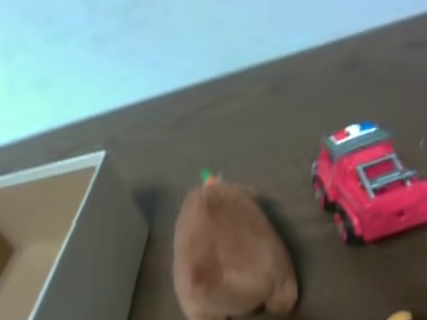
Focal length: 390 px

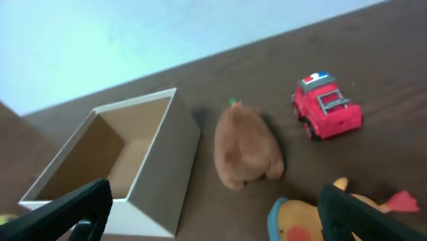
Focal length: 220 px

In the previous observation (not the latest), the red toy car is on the right.
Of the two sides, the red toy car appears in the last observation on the right.
